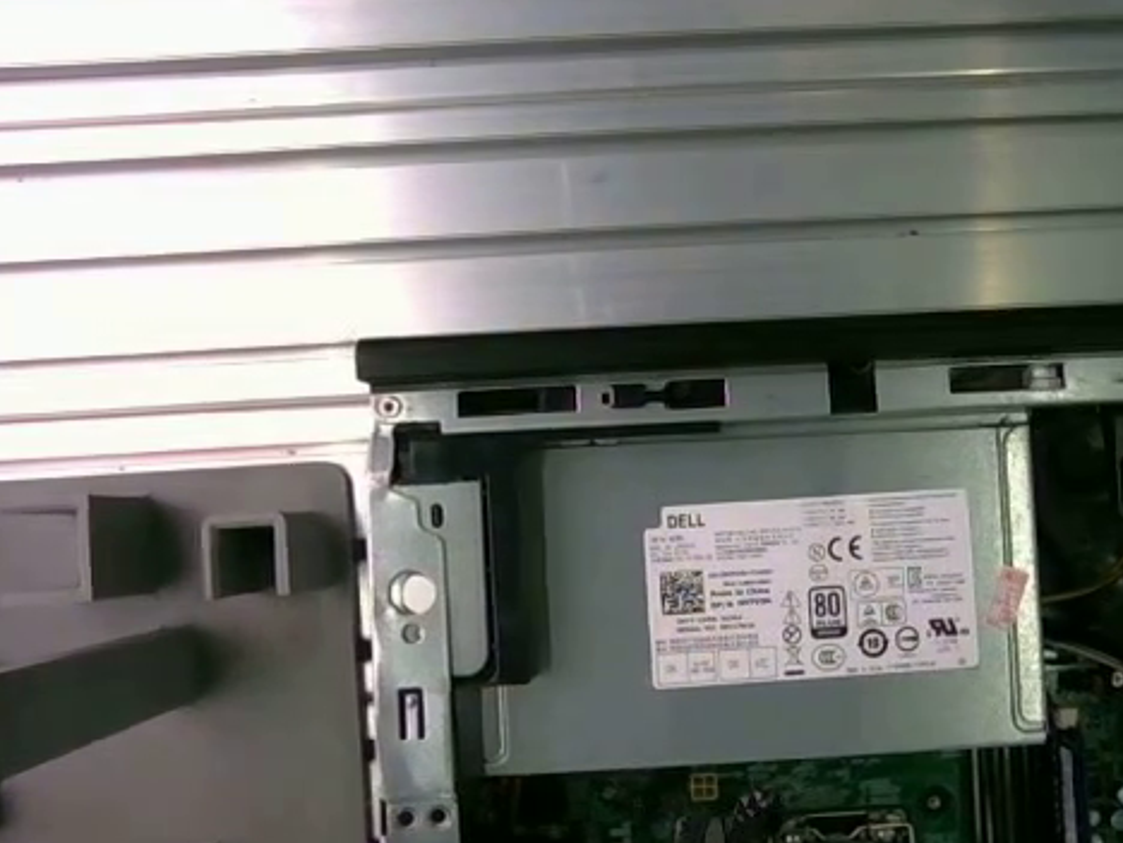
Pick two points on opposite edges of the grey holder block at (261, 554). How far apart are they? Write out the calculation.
Actual span ≈ 5.3 cm
Edges: (202, 558), (339, 549)
Span in pixels = √((339 − 202)² + (558 − 549)²) = 137 px
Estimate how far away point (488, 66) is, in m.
0.385
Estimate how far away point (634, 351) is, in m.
0.212
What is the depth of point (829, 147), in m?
0.387
